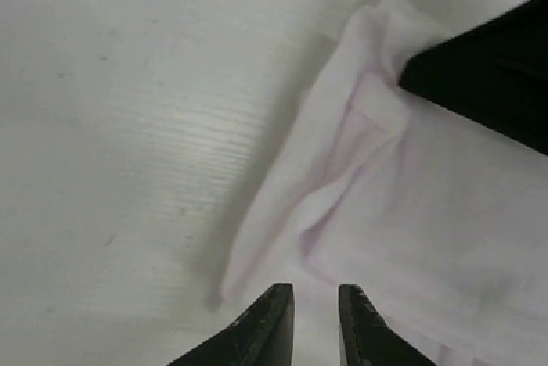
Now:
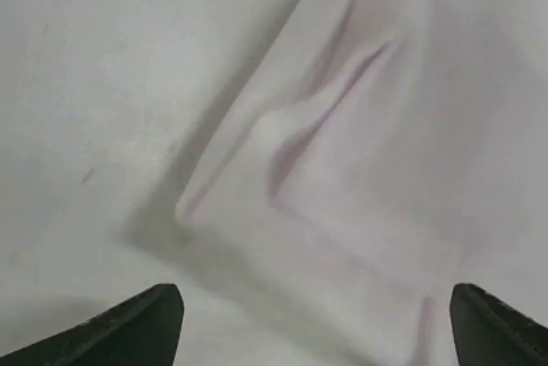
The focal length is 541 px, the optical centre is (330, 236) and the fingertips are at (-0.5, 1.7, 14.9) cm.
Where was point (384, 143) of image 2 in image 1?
[397, 213]
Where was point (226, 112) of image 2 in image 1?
[253, 198]
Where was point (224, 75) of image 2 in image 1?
[246, 166]
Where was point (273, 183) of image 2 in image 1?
[304, 251]
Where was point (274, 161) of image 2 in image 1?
[303, 236]
